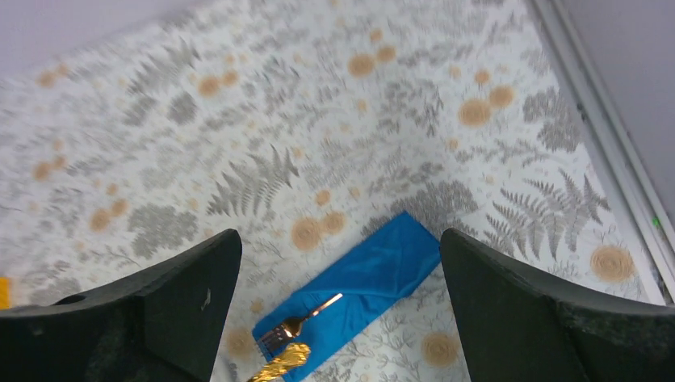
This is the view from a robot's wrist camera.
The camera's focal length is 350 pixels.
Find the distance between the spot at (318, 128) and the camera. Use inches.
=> Approx. 20.4 inches
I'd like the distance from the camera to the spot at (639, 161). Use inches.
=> Approx. 15.8 inches
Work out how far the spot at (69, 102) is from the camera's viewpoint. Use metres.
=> Approx. 0.671 metres
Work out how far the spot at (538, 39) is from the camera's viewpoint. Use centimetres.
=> Approx. 46.9 centimetres
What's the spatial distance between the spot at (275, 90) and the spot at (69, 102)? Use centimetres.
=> Approx. 43.4 centimetres
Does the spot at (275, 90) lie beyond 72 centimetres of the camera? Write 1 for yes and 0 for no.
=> 0
